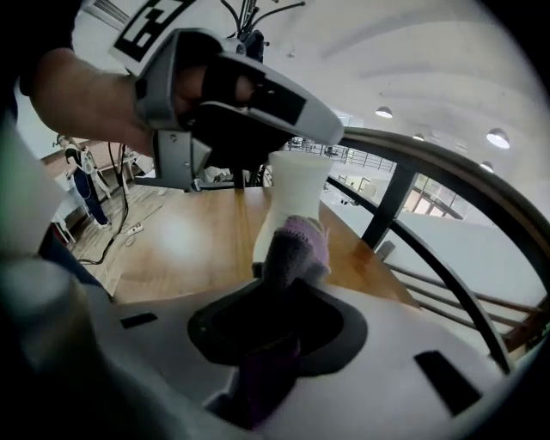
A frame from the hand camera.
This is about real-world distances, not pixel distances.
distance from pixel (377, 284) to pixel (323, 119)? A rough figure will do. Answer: Around 0.31 metres.
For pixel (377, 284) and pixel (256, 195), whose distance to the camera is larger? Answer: Pixel (256, 195).
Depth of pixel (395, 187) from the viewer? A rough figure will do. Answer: Around 0.28 metres.
